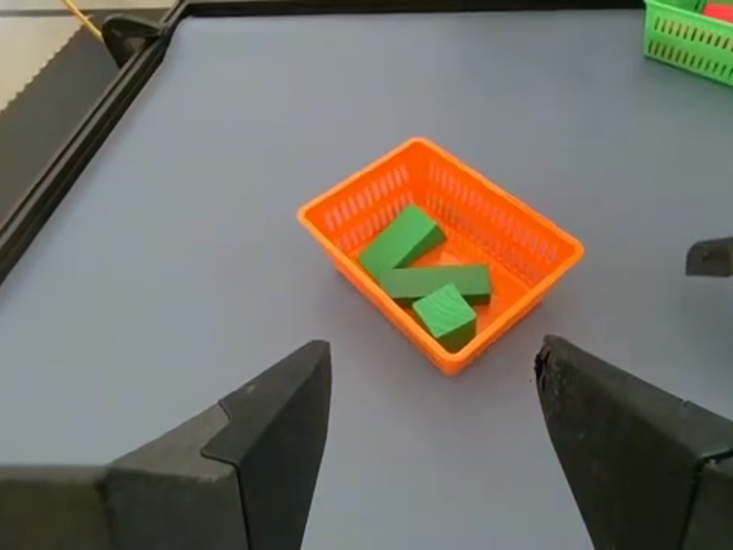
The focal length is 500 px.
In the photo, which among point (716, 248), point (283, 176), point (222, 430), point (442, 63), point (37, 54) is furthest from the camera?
point (37, 54)

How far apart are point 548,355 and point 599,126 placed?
1.329 feet

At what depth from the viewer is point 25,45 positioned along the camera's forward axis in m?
2.45

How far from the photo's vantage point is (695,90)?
444mm

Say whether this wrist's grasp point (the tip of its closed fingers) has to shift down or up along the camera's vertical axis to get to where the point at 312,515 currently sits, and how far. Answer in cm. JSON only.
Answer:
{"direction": "down", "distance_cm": 11.5}

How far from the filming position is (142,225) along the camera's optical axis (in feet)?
1.41

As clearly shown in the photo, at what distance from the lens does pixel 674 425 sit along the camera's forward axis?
63mm

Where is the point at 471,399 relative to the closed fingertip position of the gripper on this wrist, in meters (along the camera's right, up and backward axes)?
(0.050, -0.057, -0.195)

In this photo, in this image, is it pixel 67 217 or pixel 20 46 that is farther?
pixel 20 46

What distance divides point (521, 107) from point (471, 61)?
91 mm

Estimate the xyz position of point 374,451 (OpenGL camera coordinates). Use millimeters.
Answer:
(5, -105, -294)

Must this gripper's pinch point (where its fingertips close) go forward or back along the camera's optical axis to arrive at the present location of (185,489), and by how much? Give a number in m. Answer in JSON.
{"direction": "back", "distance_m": 0.060}

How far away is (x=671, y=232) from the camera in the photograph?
1.168 feet

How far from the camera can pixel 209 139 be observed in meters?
0.49

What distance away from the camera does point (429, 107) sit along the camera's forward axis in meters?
0.47

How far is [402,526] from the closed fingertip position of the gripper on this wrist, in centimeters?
19.8

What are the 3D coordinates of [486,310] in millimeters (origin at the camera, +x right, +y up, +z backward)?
(82, -24, -333)

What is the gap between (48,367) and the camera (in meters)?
0.36

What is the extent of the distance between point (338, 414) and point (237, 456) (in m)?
0.26

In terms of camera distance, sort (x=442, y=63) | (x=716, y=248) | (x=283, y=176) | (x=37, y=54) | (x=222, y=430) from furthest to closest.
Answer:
1. (x=37, y=54)
2. (x=442, y=63)
3. (x=283, y=176)
4. (x=716, y=248)
5. (x=222, y=430)

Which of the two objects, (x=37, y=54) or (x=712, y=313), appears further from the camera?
(x=37, y=54)

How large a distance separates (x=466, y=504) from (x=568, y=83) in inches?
15.77

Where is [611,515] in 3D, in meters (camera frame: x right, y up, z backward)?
(0.038, -0.038, -0.075)

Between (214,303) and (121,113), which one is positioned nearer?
(214,303)

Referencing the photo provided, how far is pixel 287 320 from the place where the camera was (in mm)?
356

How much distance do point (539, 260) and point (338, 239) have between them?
0.462 ft

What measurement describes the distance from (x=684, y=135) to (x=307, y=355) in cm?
44.9
